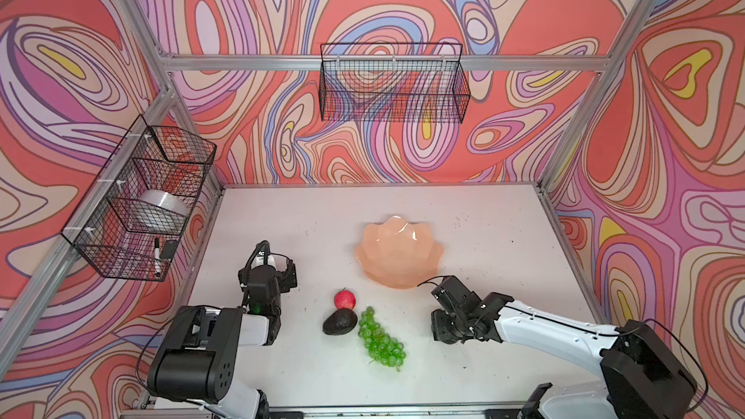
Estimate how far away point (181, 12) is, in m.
0.837
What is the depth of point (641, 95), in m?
0.841
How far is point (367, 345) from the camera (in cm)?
84.1
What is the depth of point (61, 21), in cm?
63.6
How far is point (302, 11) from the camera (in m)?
0.850
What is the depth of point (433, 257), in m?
1.015
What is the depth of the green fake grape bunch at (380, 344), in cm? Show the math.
Actual size ≈ 14.3 cm
Edges: (359, 323), (400, 364)
Size in the image = √((400 - 359)² + (364 - 323)²) = 58 px
Focal length ≈ 340 px
Distance from the camera = focal length × actual size / size in the image = 340 × 14.3 / 58 = 83.8 cm
